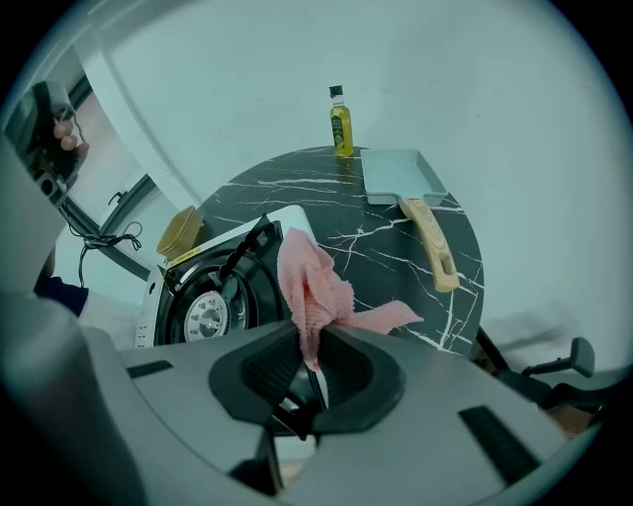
Q: Does the gap between the lens and the crumpled cloth located at (x=315, y=288) exceed 19 cm? Write 1 for yes and 0 for no.
A: 0
Q: Range to point (x=404, y=182) in cm? Leave out the unit.
A: 30.3
Q: Depth ordering question: point (x=208, y=231) in front of point (x=294, y=300) relative to the camera? Write 1 for yes and 0 for no.
A: 0
